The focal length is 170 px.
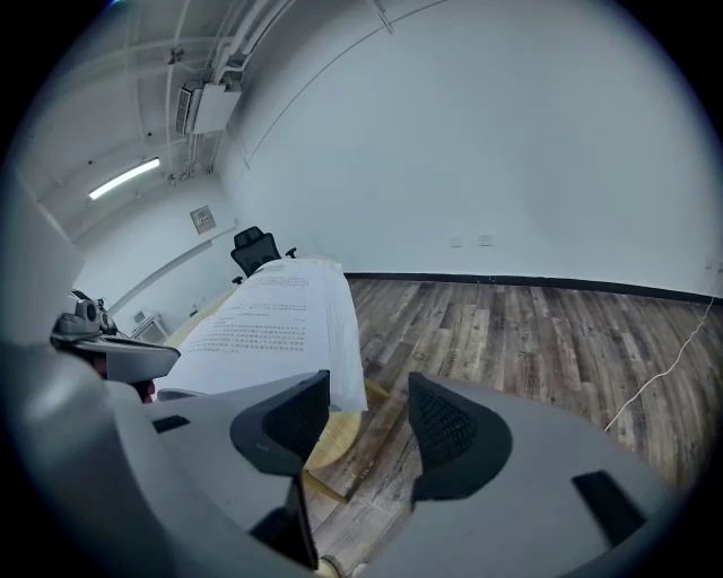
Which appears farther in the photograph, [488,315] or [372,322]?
[372,322]

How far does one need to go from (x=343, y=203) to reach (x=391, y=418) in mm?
1751

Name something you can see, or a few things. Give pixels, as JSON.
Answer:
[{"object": "book", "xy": [282, 326]}]

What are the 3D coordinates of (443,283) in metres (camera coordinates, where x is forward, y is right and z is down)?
(1.424, 0.687, -0.067)

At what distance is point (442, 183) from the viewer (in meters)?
1.03

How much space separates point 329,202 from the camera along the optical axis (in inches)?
66.12

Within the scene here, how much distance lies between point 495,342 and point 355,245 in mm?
1530

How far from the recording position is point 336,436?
0.40 metres

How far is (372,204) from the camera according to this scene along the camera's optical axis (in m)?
1.44

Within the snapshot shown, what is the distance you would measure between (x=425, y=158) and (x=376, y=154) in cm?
40.0

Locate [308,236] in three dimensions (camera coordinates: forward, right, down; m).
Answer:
(2.167, -0.750, -0.737)

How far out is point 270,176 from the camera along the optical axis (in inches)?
76.53

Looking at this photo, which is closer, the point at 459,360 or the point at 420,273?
the point at 459,360

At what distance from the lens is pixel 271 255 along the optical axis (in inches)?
70.56

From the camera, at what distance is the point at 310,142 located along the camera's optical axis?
53.74 inches

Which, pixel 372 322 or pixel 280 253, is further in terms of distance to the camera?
pixel 280 253

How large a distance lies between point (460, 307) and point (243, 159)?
3.65 metres

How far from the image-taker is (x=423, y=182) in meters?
1.10
